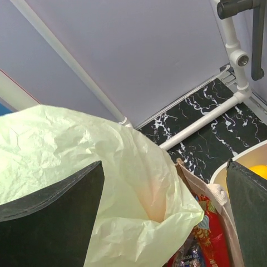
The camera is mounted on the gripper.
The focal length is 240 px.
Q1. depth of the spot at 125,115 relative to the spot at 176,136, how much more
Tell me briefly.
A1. 147 millimetres farther.

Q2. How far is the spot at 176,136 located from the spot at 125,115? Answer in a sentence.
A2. That's roughly 222 millimetres.

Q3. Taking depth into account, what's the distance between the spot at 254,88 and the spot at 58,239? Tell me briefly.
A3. Just about 736 millimetres.

